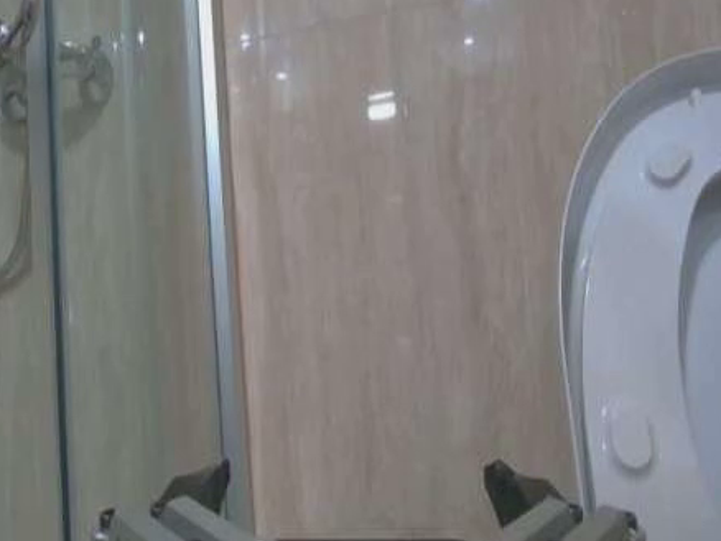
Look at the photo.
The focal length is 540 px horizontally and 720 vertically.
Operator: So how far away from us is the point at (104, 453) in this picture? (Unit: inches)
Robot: approx. 19.3 in
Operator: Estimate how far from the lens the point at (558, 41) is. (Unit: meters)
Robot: approx. 0.811 m
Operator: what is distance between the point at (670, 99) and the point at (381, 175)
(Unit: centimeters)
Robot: approx. 38.7 cm
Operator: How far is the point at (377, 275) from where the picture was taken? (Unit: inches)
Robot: approx. 31.7 in
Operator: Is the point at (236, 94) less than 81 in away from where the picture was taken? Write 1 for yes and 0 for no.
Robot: 1
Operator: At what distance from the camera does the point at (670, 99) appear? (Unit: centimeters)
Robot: approx. 54.5 cm
